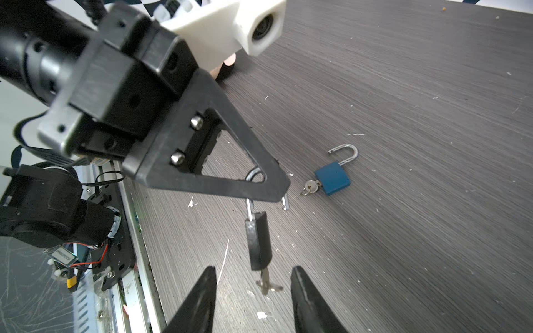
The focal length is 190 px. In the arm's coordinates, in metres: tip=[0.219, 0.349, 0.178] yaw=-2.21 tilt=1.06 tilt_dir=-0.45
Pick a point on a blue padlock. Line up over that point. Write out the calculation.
Blue padlock: pixel (334, 181)
Going straight down, the gripper lands at: (261, 277)
Error right in the picture: about 0.070 m
Error up in the picture: about 0.114 m
Picture right, in the arm's axes = (cos(yaw), sin(yaw)) = (cos(-2.21), sin(-2.21)) = (-0.597, -0.803)
Picture up, in the arm's axes = (-sin(yaw), cos(yaw)) = (0.803, -0.597)
Move = error right * picture right + error up * picture up = 0.070 * (-0.597, -0.803) + 0.114 * (0.803, -0.597) = (0.050, -0.124) m
Goal = tip + move = (0.219, 0.349) + (0.050, -0.124) = (0.269, 0.225) m
Distance to move = sqrt(0.050^2 + (-0.124)^2) = 0.134 m
Lined up to begin with (within 0.02 m)? 0.134 >= 0.02, so no
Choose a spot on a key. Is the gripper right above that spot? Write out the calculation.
Key: pixel (311, 185)
Going straight down, the gripper lands at: (261, 277)
Error right in the picture: about 0.040 m
Error up in the picture: about 0.116 m
Picture right, in the arm's axes = (cos(yaw), sin(yaw)) = (cos(-2.21), sin(-2.21)) = (-0.597, -0.803)
Picture up, in the arm's axes = (-sin(yaw), cos(yaw)) = (0.803, -0.597)
Move = error right * picture right + error up * picture up = 0.040 * (-0.597, -0.803) + 0.116 * (0.803, -0.597) = (0.069, -0.101) m
Goal = tip + move = (0.219, 0.349) + (0.069, -0.101) = (0.288, 0.248) m
Distance to move = sqrt(0.069^2 + (-0.101)^2) = 0.122 m
Lined up (within 0.02 m)? 0.122 >= 0.02, so no
